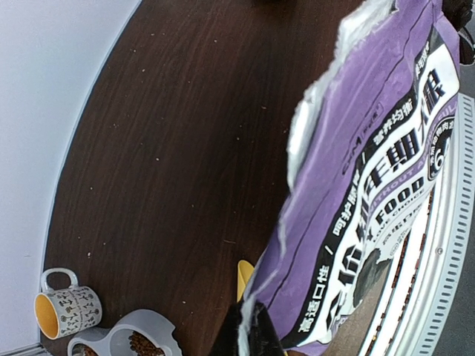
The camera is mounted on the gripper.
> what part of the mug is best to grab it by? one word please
handle
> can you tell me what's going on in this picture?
a gripper is by a purple and white bag of pet food on a dark wooden surface, with a patterned mug and a pale bowl of brown kibble off to the side.
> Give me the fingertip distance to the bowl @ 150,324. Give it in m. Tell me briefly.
The gap from the gripper tips to the bowl @ 150,324 is around 0.343 m.
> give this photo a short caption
pet food bag, mug and kibble bowl
